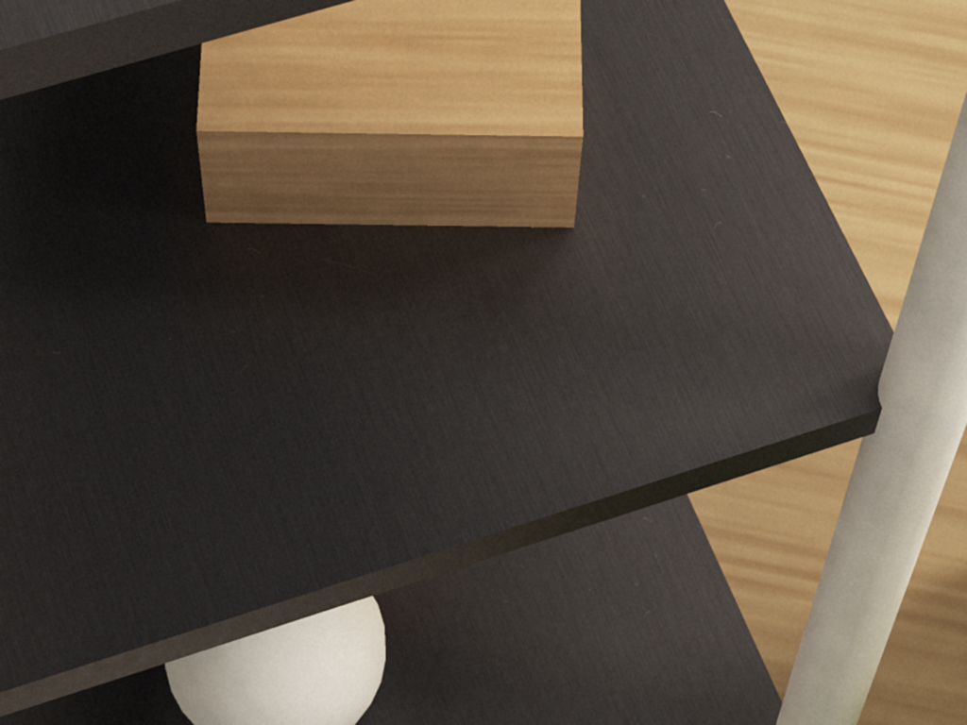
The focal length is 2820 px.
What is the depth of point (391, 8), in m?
0.584
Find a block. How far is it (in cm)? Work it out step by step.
Position in the image: (397, 116)
Opposite edges: (197, 113), (582, 113)
Size in the image = 582 - 197 = 385 px
True size ≈ 7.8 cm
Distance = focal length * true size / size in the image = 2820 * 7.8 / 385 = 57.1 cm
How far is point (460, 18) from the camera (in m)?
0.583
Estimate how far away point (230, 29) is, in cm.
39.1
